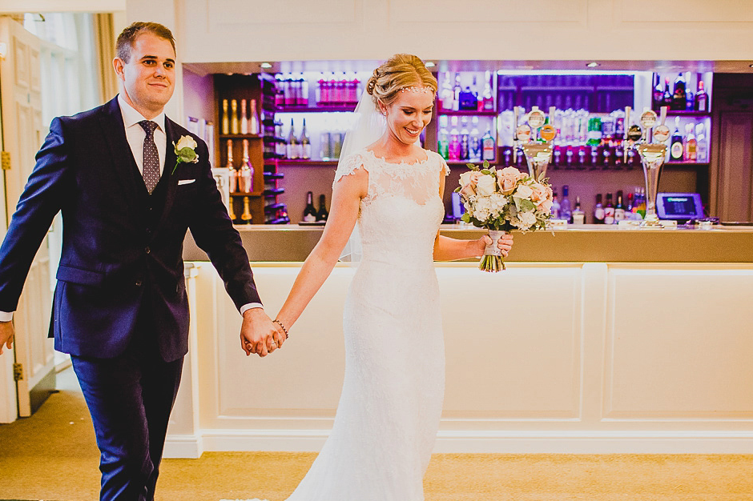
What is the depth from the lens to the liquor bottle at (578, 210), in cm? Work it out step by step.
Opposite edges: (577, 196), (580, 224)
True size across the view ~ 22.6 cm
Apparent size = sqrt((580 - 577)**2 + (224 - 196)**2) = 28 px
Focal length ~ 820 px
Depth = focal length * true size / apparent size = 820 * 22.6 / 28 = 661.9 cm
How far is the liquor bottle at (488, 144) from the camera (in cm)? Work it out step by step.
Opposite edges: (488, 130), (488, 162)
True size across the view ~ 29.8 cm
Apparent size = 162 - 130 = 32 px
Depth = focal length * true size / apparent size = 820 * 29.8 / 32 = 763.6 cm
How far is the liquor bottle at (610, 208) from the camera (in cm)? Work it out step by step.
Opposite edges: (609, 193), (609, 224)
True size across the view ~ 30.2 cm
Apparent size = 224 - 193 = 31 px
Depth = focal length * true size / apparent size = 820 * 30.2 / 31 = 798.8 cm
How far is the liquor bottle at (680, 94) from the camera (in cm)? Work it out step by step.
Opposite edges: (680, 73), (678, 110)
True size across the view ~ 34.6 cm
Apparent size = sqrt((680 - 678)**2 + (110 - 73)**2) = 37 px
Depth = focal length * true size / apparent size = 820 * 34.6 / 37 = 766.8 cm
